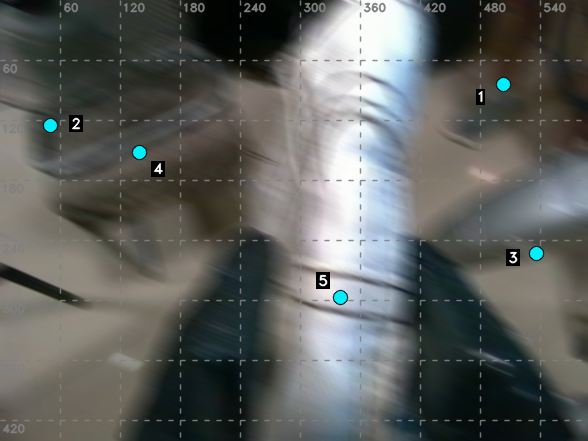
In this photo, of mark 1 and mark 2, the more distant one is mark 1.
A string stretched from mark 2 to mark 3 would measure 92.0 centimeters.
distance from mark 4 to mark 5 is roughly 76.5 centimeters
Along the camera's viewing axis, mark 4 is 74.6 centimeters out.
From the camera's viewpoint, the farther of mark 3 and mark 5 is mark 3.
